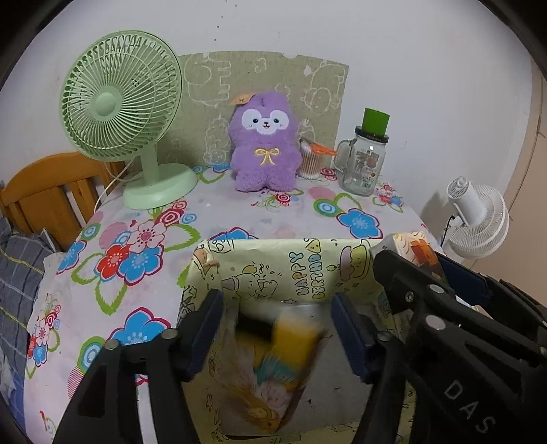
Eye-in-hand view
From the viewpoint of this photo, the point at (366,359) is 2.6 inches away.
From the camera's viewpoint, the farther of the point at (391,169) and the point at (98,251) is the point at (391,169).
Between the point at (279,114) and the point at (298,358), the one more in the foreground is the point at (298,358).
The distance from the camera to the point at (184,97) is 14.2 inches.
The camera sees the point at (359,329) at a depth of 3.1 inches.
